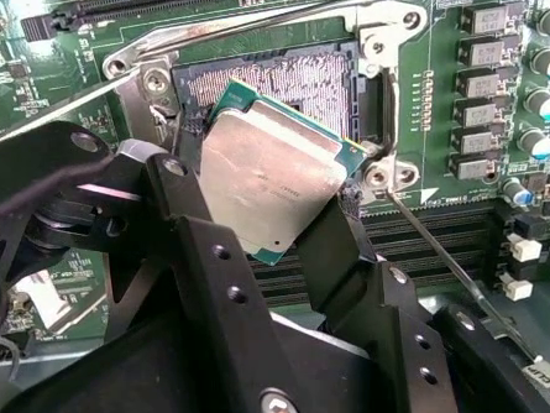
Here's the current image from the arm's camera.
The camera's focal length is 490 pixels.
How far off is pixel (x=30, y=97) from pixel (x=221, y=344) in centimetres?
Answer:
12.4 centimeters
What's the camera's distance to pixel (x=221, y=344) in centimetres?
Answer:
7.3 centimeters
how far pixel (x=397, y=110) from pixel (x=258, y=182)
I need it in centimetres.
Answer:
5.4 centimeters
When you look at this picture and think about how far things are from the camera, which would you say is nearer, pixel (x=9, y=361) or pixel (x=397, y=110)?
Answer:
pixel (x=397, y=110)
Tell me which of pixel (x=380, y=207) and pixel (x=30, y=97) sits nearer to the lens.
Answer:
pixel (x=30, y=97)
